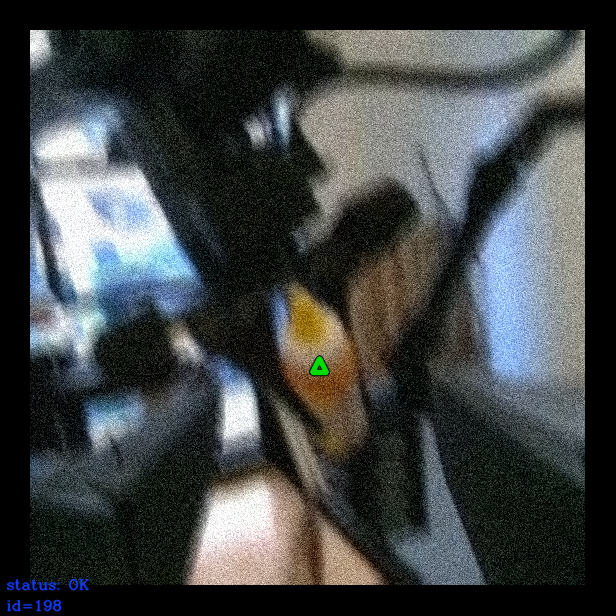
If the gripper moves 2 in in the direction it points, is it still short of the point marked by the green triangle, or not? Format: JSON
{"value": true}

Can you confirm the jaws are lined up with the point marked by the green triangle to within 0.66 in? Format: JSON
{"value": false}

